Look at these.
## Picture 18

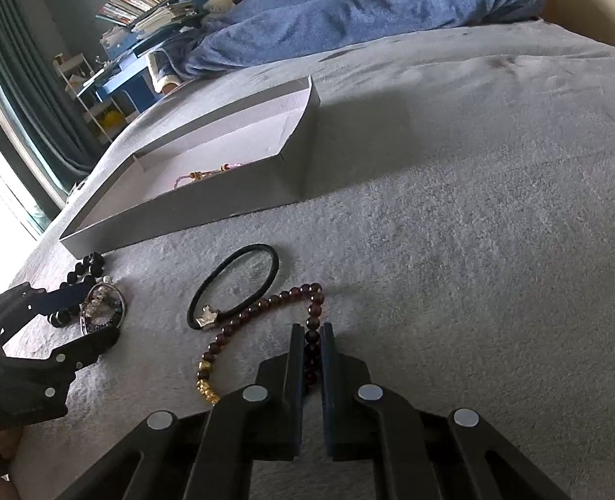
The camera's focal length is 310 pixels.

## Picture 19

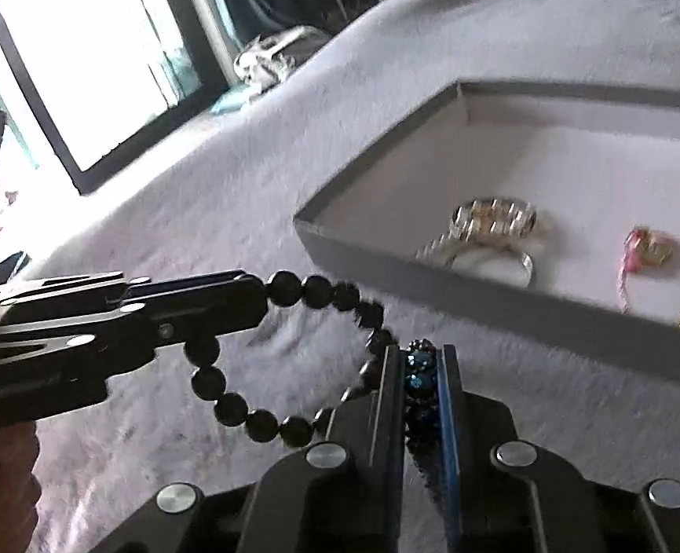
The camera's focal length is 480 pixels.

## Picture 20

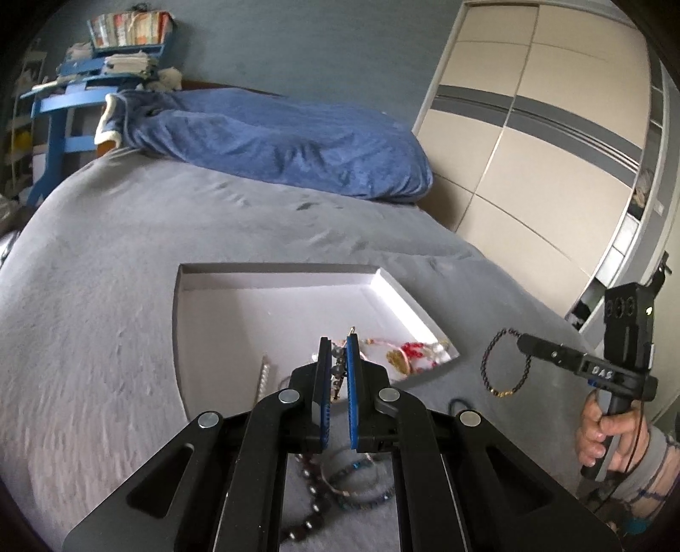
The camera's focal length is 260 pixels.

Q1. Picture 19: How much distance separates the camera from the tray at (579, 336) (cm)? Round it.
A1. approx. 17 centimeters

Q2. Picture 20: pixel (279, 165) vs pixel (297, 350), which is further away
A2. pixel (279, 165)

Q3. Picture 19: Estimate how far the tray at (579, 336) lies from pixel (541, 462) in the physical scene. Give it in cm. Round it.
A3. approx. 12 centimeters

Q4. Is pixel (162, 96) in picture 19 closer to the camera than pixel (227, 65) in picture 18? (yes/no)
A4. no

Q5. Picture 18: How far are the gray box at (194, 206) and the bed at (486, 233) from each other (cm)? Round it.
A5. approx. 19 centimeters

